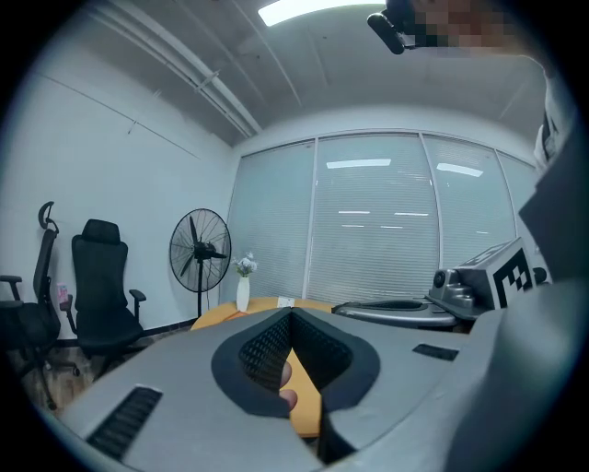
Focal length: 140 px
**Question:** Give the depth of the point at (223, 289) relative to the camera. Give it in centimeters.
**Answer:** 155.9 cm

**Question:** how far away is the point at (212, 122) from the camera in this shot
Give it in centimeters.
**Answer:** 150.6 cm

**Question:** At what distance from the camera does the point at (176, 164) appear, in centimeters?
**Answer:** 120.1 cm

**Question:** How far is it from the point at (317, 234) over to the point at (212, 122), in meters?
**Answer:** 2.178 m

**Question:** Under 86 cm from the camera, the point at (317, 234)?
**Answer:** no

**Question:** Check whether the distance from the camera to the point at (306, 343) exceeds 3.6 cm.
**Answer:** yes

